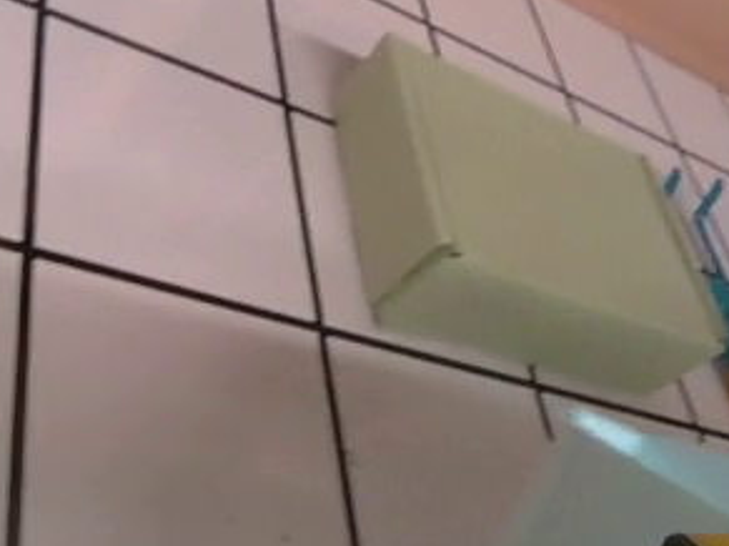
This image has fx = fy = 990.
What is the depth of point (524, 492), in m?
0.33
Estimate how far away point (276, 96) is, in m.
0.38
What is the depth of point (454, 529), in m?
0.30
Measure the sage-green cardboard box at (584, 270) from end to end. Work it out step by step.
Actual span ≈ 16.6 cm
Opposite edges: (342, 160), (722, 333)
Apparent span = √((722 - 342)² + (333 - 160)²) = 418 px
